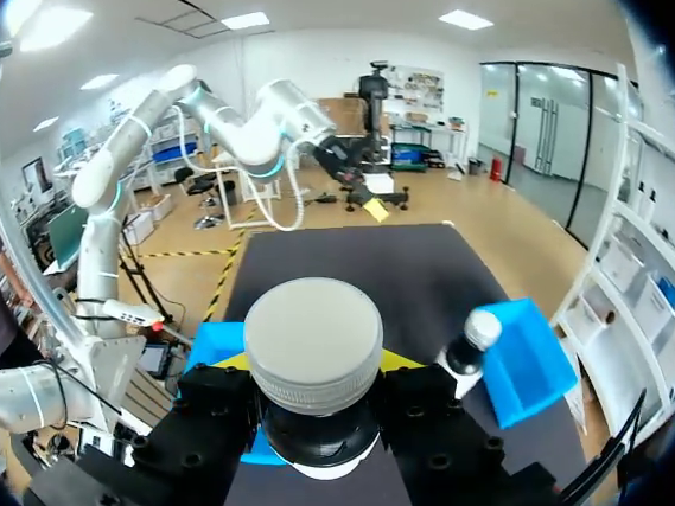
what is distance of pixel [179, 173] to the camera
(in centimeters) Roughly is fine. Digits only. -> 211
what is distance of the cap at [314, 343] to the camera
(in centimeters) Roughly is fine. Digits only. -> 7
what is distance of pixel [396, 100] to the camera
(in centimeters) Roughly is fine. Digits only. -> 372
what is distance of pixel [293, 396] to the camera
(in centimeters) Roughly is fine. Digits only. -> 6
